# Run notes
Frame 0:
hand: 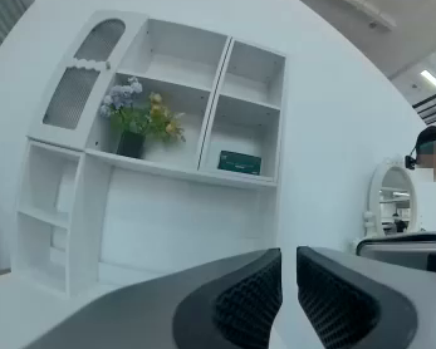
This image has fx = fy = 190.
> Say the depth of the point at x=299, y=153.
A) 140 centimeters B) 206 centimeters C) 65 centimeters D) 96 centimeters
D) 96 centimeters
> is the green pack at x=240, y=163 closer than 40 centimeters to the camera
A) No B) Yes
A) No
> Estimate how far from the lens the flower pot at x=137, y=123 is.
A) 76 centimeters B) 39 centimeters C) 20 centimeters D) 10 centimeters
A) 76 centimeters
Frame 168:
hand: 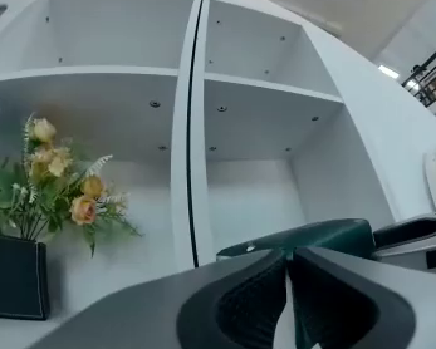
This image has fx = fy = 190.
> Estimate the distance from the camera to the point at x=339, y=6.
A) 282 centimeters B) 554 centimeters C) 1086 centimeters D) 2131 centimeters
A) 282 centimeters
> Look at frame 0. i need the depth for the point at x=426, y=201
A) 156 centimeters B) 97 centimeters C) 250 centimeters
B) 97 centimeters
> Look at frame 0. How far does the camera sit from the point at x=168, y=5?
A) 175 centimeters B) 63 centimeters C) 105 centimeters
C) 105 centimeters
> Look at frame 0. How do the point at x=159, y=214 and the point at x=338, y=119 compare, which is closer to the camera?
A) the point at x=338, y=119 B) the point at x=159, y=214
B) the point at x=159, y=214
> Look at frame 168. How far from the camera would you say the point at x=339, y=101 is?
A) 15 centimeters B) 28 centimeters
B) 28 centimeters
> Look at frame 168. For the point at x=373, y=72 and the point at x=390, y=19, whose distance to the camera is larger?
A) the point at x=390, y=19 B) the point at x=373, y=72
A) the point at x=390, y=19
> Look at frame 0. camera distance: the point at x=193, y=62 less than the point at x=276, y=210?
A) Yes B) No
B) No
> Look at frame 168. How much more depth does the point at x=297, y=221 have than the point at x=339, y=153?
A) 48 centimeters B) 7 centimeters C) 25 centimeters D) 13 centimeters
D) 13 centimeters
